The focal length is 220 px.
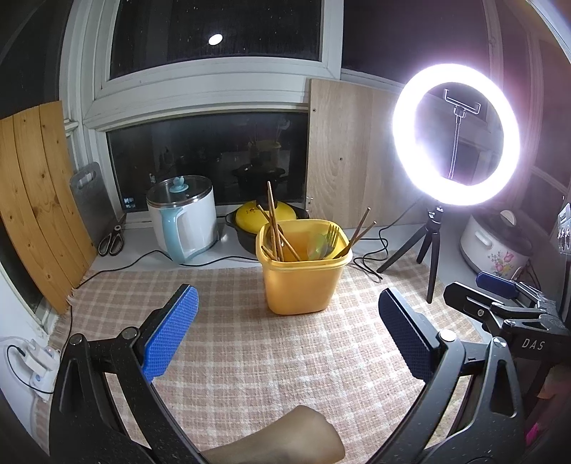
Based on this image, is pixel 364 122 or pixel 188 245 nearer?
pixel 188 245

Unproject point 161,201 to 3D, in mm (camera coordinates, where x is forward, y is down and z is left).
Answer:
(418, -52, 269)

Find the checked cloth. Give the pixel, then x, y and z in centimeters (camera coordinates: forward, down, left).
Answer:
(232, 339), at (33.1, 19.3, 9.1)

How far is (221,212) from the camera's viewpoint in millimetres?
659

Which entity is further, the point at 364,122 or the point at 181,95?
the point at 364,122

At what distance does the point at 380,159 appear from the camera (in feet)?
1.849

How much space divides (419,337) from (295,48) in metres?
0.621

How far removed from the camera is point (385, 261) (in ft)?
1.708

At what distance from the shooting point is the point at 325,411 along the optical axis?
0.229 m

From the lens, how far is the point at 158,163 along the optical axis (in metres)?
0.564

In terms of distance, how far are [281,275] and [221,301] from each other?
16.6 centimetres

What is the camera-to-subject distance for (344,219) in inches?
24.78

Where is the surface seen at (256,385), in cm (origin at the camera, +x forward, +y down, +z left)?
(26.4, 23.8, 4.4)

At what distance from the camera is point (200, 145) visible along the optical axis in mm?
563

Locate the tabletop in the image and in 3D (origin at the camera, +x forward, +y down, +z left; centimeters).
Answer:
[250,357], at (30.5, 21.1, 5.7)

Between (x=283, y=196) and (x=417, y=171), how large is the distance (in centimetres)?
43.5

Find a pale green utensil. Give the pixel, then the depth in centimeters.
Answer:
(316,250), 40.3 centimeters

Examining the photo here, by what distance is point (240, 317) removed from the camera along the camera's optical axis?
0.371m

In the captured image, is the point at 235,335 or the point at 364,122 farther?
the point at 364,122

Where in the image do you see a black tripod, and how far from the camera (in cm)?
(435, 242), 37.7 cm

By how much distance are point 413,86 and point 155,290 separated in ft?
2.071
